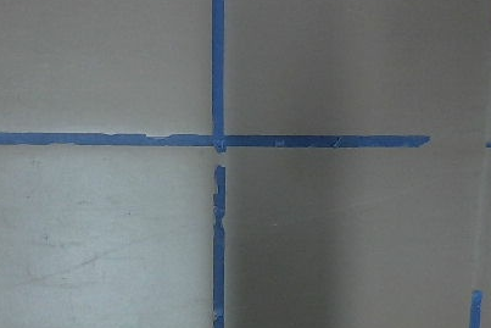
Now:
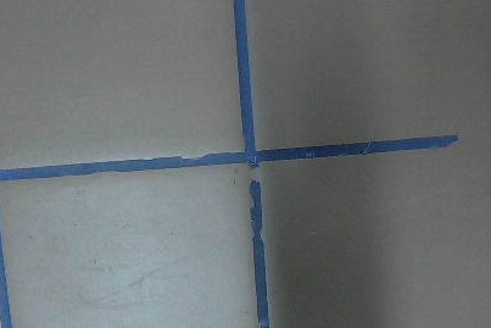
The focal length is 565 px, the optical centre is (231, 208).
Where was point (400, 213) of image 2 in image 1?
[365, 211]
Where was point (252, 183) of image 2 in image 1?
[217, 168]
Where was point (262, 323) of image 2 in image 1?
[217, 312]
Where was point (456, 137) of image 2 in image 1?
[428, 138]
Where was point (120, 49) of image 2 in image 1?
[88, 14]
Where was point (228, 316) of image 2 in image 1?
[182, 303]
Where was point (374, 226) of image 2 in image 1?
[338, 221]
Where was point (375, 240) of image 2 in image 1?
[338, 236]
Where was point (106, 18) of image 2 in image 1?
out of view
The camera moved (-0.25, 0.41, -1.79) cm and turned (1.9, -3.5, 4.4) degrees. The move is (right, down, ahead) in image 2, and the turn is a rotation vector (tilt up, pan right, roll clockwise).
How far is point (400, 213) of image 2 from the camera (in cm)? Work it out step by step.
Same point in image 1: (365, 211)
Lens distortion: small
With the camera's turn undone = (365, 211) rotated by (-1.9, 3.5, -4.4) degrees = (403, 218)
Disparity in y = 218 − 213 = 5 px, too small to triangulate
Depth ≈ 51.6 cm
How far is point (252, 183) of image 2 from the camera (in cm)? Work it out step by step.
Same point in image 1: (217, 168)
Lens distortion: small
With the camera's turn undone = (217, 168) rotated by (-1.9, 3.5, -4.4) degrees = (249, 187)
Disparity in y = 187 − 183 = 4 px, too small to triangulate
Depth ≈ 51.3 cm
